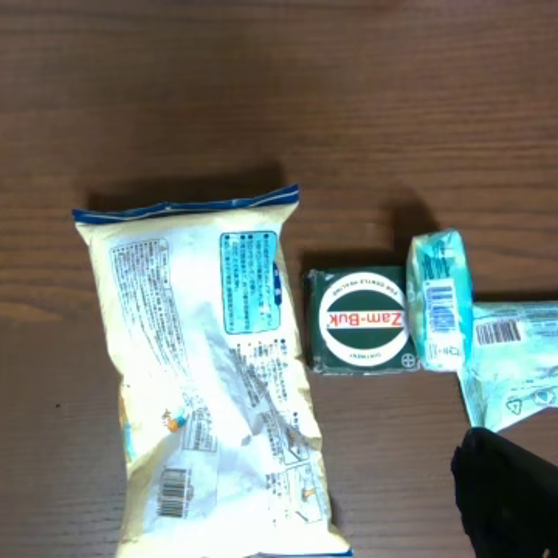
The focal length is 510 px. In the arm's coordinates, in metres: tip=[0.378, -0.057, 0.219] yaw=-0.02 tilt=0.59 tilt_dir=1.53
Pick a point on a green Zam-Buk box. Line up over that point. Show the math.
Green Zam-Buk box: pixel (357, 330)
Spot straight below the gripper: (200, 385)
Gap right in the picture: about 0.092 m
Gap up in the picture: about 0.031 m
Picture right, in the arm's axes = (cos(yaw), sin(yaw)) = (cos(-0.02), sin(-0.02)) = (1.000, -0.020)
Picture up, in the arm's axes = (-sin(yaw), cos(yaw)) = (0.020, 1.000)
Move = gap right * picture right + gap up * picture up = 0.092 * (1.000, -0.020) + 0.031 * (0.020, 1.000) = (0.093, 0.029) m
New position = tip + move = (0.378, -0.057) + (0.093, 0.029) = (0.471, -0.028) m
Distance to move = sqrt(0.093^2 + 0.029^2) = 0.097 m
Lined up to begin with (within 0.02 m)? 0.097 >= 0.02, so no
